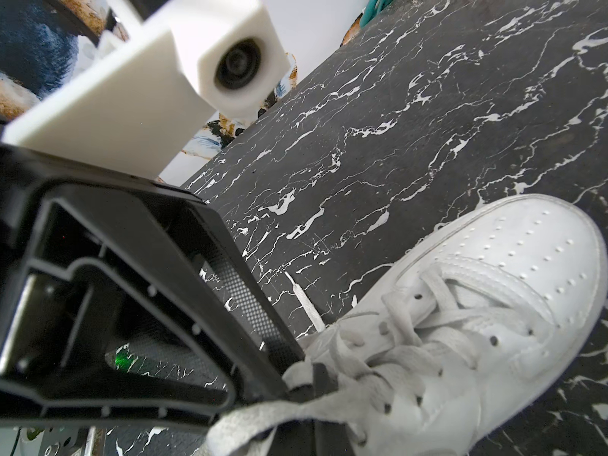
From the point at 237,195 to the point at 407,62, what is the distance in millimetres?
299

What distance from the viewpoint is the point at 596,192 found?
170 mm

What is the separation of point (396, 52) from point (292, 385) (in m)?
0.433

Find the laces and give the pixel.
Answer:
(258,415)

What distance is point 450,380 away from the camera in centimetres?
9.6

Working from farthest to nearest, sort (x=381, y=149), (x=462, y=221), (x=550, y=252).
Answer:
(x=381, y=149)
(x=462, y=221)
(x=550, y=252)

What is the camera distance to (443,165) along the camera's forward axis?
24.0 cm

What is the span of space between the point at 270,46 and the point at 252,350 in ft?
0.321

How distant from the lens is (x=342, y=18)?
0.523 metres

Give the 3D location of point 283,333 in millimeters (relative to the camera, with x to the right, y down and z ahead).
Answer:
(-8, 38, 98)

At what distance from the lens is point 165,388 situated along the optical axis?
78 mm

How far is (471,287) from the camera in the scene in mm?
120

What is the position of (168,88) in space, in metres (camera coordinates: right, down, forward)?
(-0.049, -0.047, 0.094)

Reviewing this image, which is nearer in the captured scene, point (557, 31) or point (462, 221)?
point (462, 221)

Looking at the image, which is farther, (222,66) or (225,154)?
(225,154)

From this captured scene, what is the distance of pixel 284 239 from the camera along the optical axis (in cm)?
29.6

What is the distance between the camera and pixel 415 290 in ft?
0.435

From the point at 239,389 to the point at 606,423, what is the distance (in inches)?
7.13
